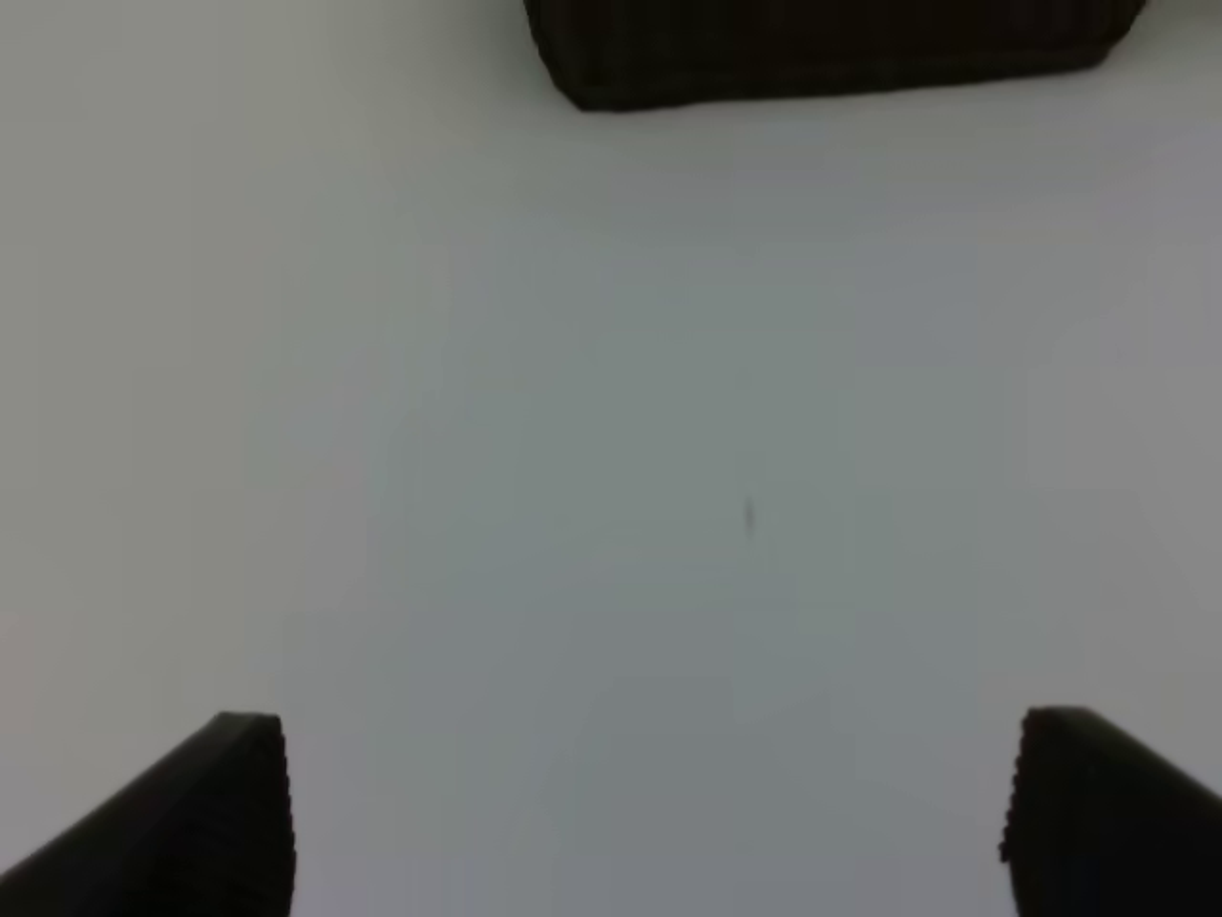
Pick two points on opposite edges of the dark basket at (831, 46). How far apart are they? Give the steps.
Physical span ≈ 22.3 cm
Edges: (541, 56), (1106, 56)
Apparent span = 1106 - 541 = 565 px
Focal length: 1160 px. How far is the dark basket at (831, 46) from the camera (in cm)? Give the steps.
Distance = focal length · physical span / apparent span = 1160 · 22.3 / 565 = 45.8 cm
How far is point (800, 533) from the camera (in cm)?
36.6
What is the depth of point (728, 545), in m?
0.364
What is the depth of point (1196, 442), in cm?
38.4
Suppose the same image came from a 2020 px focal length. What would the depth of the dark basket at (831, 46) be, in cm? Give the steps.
Distance = focal length · physical span / apparent span = 2020 · 22.3 / 565 = 79.7 cm
